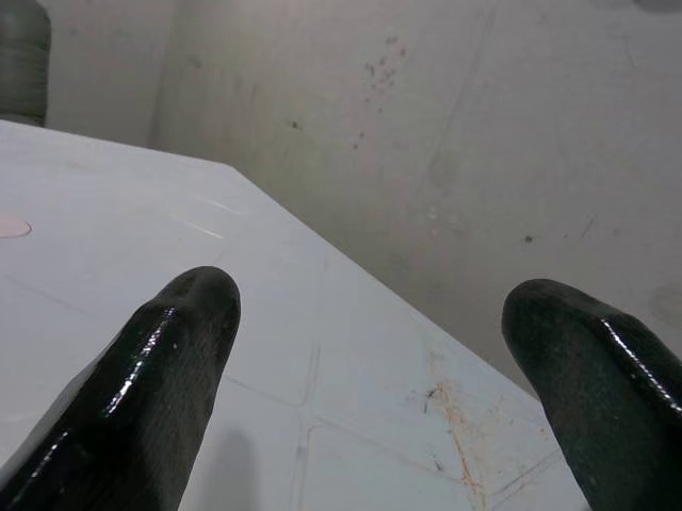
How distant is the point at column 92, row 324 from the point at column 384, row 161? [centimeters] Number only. 57.8
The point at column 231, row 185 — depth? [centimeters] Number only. 71.1
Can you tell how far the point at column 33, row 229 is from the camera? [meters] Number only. 0.355
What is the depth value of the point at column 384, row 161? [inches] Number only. 29.8
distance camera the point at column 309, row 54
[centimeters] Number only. 88.6
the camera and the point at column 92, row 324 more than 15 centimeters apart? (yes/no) Yes.
